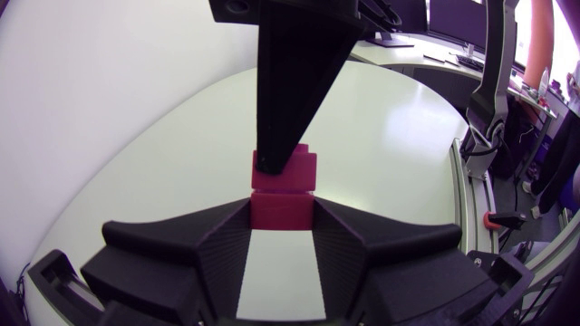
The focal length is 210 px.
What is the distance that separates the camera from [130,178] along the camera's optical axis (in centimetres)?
42.2

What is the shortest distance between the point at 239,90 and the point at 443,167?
67.3 cm

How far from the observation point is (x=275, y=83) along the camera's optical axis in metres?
0.08

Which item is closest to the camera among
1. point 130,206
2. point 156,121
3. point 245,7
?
point 245,7

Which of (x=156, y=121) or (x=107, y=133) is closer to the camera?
(x=107, y=133)

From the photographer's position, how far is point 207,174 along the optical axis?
0.41 metres

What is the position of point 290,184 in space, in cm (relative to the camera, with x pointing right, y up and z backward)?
(0.5, -1.8, -9.7)

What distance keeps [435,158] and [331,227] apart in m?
0.43

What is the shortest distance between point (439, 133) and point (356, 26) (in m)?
0.51

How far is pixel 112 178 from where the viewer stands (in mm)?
429

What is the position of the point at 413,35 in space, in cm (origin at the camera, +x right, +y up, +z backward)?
(116.8, 97.6, -132.6)

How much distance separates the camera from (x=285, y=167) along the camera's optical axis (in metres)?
0.10

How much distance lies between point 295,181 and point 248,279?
22.3 cm

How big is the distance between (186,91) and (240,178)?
0.54m

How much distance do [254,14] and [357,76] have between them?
0.68m

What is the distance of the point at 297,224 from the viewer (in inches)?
3.90

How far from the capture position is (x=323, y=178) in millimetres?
364

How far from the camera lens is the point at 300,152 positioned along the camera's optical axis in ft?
0.32

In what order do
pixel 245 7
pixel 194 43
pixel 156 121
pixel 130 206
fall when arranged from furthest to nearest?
1. pixel 194 43
2. pixel 156 121
3. pixel 130 206
4. pixel 245 7

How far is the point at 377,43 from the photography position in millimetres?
1088

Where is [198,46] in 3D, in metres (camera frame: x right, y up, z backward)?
(-0.333, 0.412, -0.725)

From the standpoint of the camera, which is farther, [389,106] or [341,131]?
[389,106]
